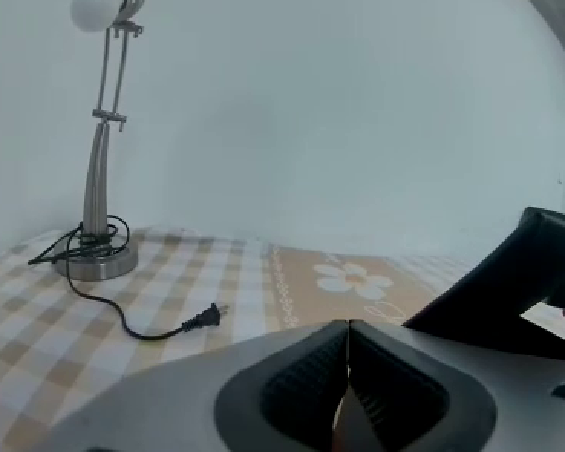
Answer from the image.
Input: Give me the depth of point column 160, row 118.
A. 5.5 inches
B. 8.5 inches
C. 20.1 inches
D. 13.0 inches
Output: C. 20.1 inches
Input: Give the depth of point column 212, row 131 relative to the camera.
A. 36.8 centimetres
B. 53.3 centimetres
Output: B. 53.3 centimetres
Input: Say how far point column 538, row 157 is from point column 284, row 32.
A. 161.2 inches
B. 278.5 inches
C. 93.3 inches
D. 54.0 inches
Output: D. 54.0 inches
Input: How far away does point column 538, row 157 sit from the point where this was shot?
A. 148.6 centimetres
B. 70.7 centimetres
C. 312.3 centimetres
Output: B. 70.7 centimetres
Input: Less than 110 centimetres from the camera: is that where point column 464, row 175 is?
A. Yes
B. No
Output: A. Yes
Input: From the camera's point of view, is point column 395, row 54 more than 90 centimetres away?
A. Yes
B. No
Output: B. No
